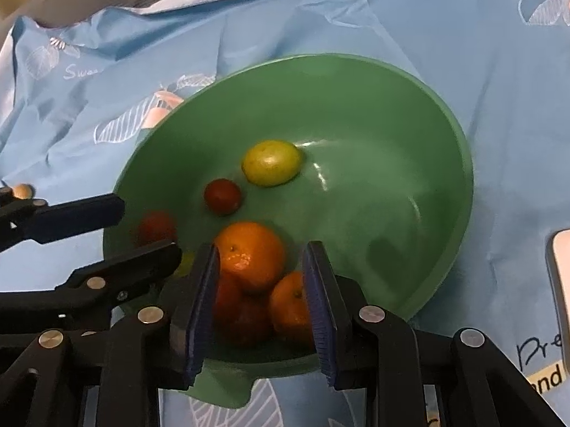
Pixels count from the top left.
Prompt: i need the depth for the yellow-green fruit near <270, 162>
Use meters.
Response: About 0.247 m

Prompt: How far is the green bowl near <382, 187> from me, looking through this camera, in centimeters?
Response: About 22.1 cm

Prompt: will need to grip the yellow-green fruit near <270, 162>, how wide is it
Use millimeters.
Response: About 45 mm

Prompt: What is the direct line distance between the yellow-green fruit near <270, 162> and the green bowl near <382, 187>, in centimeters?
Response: About 8.2 cm

